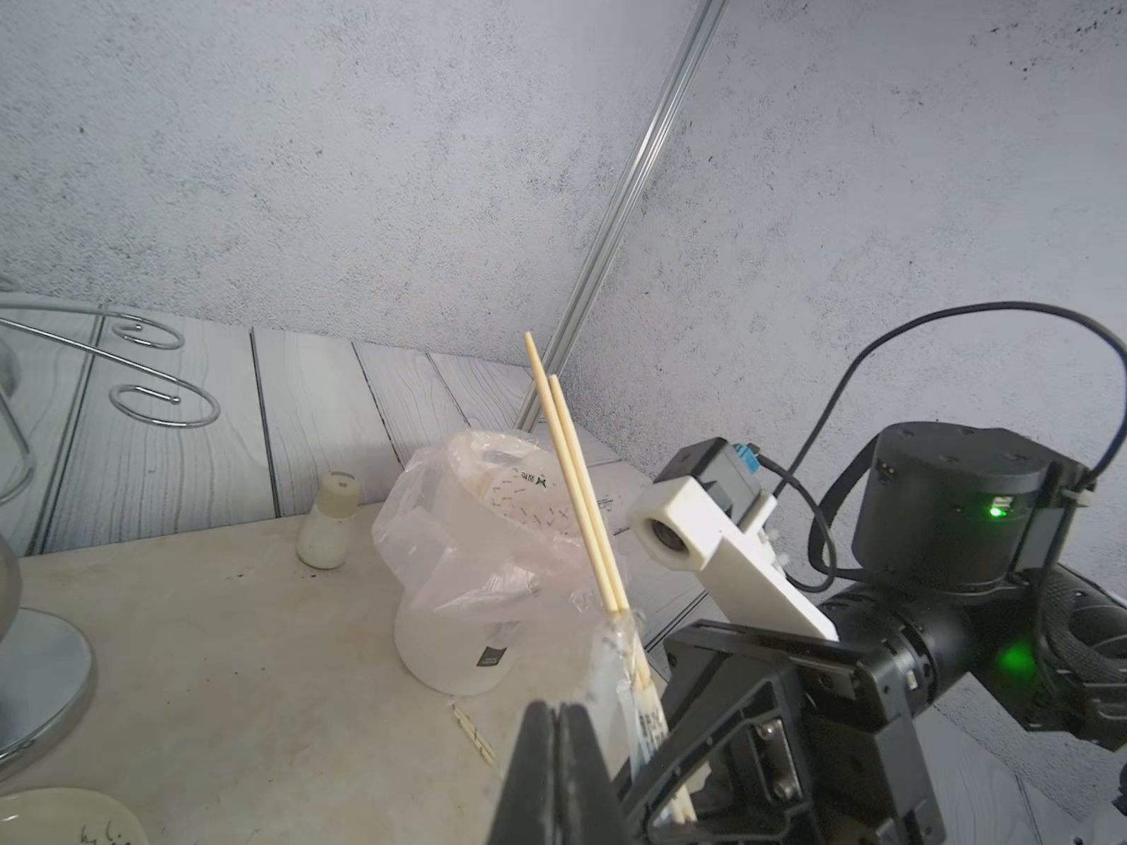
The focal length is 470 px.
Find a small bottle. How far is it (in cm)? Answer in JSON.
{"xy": [325, 528], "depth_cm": 59.1}
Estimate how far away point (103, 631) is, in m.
0.439
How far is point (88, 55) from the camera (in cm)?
34.9
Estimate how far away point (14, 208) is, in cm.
36.3
